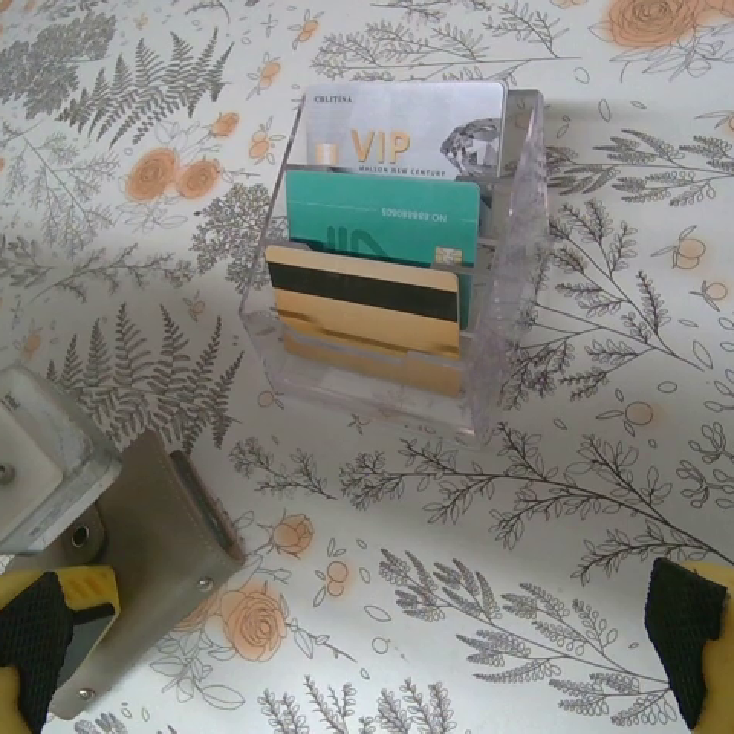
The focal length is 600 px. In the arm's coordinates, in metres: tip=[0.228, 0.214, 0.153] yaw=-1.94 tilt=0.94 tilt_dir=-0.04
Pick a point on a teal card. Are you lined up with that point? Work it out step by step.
Teal card: at (381, 217)
Spot straight below the gripper: (514, 617)
Offset right in the image ≈ -0.024 m
Offset up in the image ≈ 0.144 m
Image right, in the arm's axes = (cos(yaw), sin(yaw)) = (cos(-1.94), sin(-1.94)) = (-0.361, -0.933)
Image up, in the arm's axes = (-sin(yaw), cos(yaw)) = (0.933, -0.361)
Move = offset right × image right + offset up × image up = -0.024 × (-0.361, -0.933) + 0.144 × (0.933, -0.361) = (0.143, -0.030) m
Target = tip + move = (0.228, 0.214) + (0.143, -0.030) = (0.371, 0.184) m
Length of the move = √(0.143² + (-0.030)²) = 0.146 m
Lined up (within 0.02 m)? 0.146 ≥ 0.02, so no
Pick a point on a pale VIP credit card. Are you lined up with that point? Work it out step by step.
Pale VIP credit card: at (392, 129)
Spot straight below the gripper: (514, 617)
Offset right in the image ≈ -0.014 m
Offset up in the image ≈ 0.178 m
Image right, in the arm's axes = (cos(yaw), sin(yaw)) = (cos(-1.94), sin(-1.94)) = (-0.361, -0.933)
Image up, in the arm's axes = (-sin(yaw), cos(yaw)) = (0.933, -0.361)
Move = offset right × image right + offset up × image up = -0.014 × (-0.361, -0.933) + 0.178 × (0.933, -0.361) = (0.171, -0.051) m
Target = tip + move = (0.228, 0.214) + (0.171, -0.051) = (0.399, 0.163) m
Length of the move = √(0.171² + (-0.051)²) = 0.178 m
Lined up (within 0.02 m)? 0.178 ≥ 0.02, so no
